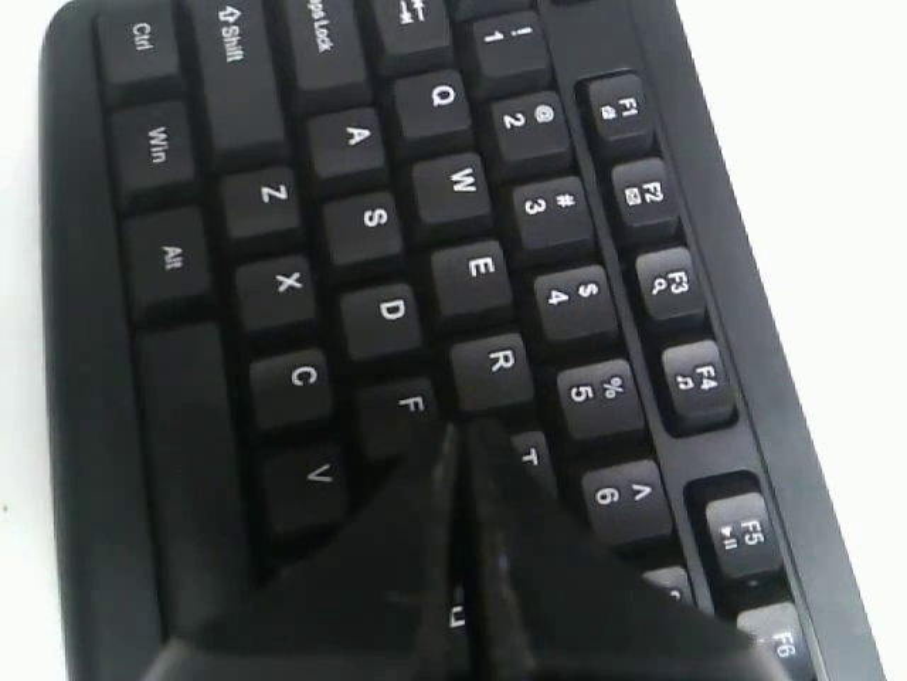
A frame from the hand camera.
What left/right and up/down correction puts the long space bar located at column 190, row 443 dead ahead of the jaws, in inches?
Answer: Left 2 inches and up 0 inches
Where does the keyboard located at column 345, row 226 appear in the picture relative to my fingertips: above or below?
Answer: Above
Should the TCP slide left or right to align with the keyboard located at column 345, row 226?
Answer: Left
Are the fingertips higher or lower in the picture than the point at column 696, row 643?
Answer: Higher
